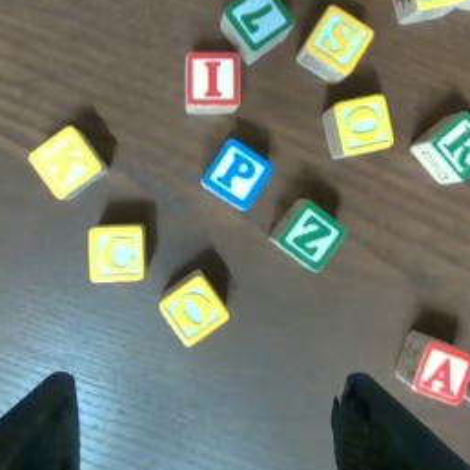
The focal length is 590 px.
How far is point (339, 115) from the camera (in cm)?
33.0
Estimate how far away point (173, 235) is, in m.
0.357
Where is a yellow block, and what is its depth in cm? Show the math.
Location: (192, 306)
Opposite edges: (177, 286), (209, 333)
Size in pixels = sqrt((209 - 177)^2 + (333 - 286)^2) = 57 px
Actual size ≈ 3.1 cm
Depth = focal length * actual size / size in pixels = 590 * 3.1 / 57 = 32.1 cm
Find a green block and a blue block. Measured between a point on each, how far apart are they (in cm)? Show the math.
Green block: at (310, 234), depth ≈ 33.0 cm
Blue block: at (237, 177), depth ≈ 32.8 cm
Gap across the image ≈ 5.1 cm
Depth gap = 33.0 - 32.8 = 0.2 cm
Straight-line distance = sqrt(gap across the image^2 + depth gap^2) = sqrt(5.1^2 + 0.2^2) = 5.1 cm
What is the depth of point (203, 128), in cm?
35.8
